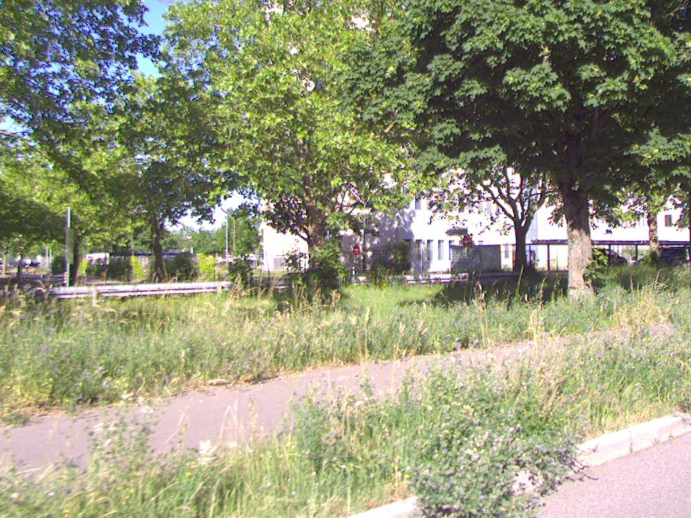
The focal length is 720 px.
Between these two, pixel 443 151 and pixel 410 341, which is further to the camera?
pixel 443 151

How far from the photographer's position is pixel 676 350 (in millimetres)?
6915

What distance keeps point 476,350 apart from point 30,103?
47.9 ft

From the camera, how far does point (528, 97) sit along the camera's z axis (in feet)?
38.0

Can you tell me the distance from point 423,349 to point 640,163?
20.1 feet

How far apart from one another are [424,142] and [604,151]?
3.50 m

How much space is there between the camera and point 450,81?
1293 cm

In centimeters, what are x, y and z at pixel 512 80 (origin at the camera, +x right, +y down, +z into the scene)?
(270, -279, 1159)

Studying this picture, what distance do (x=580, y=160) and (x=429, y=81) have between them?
376 centimetres

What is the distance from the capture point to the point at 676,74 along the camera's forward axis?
1205 centimetres

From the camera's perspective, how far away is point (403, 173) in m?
23.0

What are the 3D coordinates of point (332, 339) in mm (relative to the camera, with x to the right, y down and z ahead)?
(-153, 966, 9146)

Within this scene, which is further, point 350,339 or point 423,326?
point 423,326

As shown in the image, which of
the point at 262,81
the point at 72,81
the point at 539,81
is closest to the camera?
the point at 539,81

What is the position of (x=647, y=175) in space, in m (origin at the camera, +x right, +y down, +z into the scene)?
(5.83, -1.55, 13.78)

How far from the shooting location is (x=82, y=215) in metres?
46.3

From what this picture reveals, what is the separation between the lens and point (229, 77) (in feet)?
67.3

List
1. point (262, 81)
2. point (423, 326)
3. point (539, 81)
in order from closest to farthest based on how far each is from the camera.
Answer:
point (423, 326) < point (539, 81) < point (262, 81)

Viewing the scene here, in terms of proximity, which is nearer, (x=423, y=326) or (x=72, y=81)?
(x=423, y=326)

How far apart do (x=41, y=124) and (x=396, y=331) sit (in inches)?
628

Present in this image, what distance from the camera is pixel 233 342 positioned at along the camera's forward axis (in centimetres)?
877

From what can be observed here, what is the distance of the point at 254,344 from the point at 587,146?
830cm

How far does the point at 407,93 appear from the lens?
533 inches
